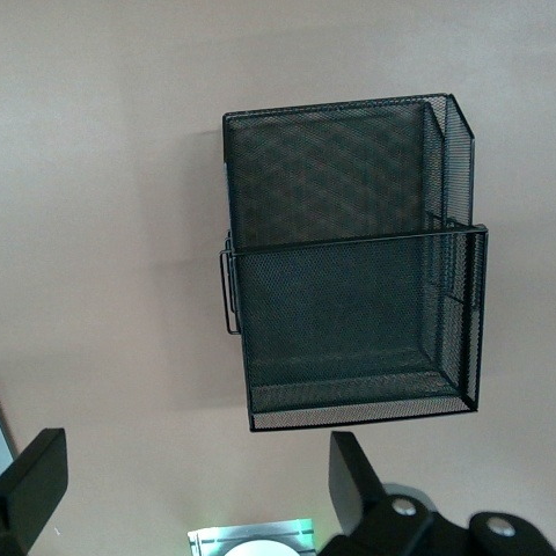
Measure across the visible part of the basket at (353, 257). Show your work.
Physical span ≈ 36.8 cm
Edges: (341, 103), (368, 421)
Span in the image = √((368 - 341)² + (421 - 103)²) = 319 px
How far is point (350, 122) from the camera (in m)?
0.541
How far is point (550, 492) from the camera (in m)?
0.686
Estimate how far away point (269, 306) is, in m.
0.601
